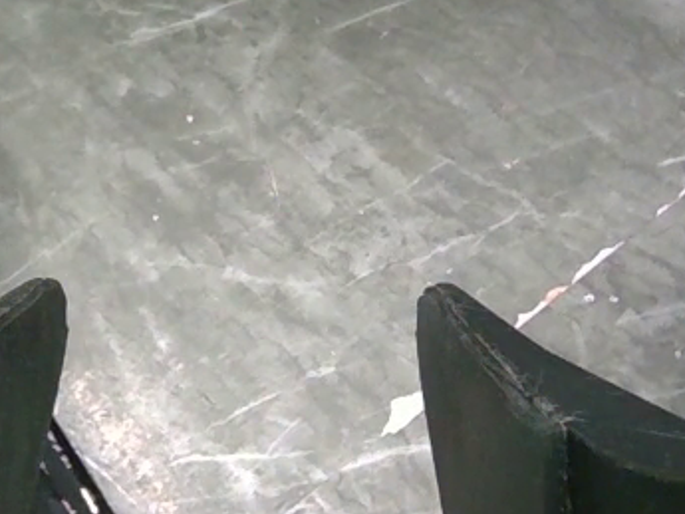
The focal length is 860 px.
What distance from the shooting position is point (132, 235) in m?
0.35

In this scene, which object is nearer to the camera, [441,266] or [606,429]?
[606,429]

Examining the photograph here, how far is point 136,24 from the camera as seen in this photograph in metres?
0.37

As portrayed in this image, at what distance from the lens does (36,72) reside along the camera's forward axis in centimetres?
37.1

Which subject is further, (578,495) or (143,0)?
(143,0)

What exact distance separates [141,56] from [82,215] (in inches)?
2.92

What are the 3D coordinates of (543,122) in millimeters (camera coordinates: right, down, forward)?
(79, -54, 345)

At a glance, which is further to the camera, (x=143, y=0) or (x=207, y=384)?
(x=143, y=0)

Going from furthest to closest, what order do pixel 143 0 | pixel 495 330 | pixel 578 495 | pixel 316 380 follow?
pixel 143 0 → pixel 316 380 → pixel 495 330 → pixel 578 495

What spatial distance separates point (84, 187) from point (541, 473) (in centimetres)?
30.8

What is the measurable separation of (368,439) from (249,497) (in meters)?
0.05

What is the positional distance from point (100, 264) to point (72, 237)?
0.059ft

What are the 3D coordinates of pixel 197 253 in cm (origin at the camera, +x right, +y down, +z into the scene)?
(-6.0, -0.2, 35.0)

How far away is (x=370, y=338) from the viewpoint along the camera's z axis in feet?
1.11

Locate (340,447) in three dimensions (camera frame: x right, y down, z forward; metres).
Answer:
(-0.002, 0.071, 0.332)

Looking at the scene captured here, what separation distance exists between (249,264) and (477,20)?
0.14m

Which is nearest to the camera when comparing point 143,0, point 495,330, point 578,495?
point 578,495

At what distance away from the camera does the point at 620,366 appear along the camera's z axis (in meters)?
0.33

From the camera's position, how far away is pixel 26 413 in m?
0.13

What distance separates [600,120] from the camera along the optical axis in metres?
0.34

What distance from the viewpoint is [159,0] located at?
370 mm

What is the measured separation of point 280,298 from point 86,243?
87 mm

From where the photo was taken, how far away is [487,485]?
105 millimetres
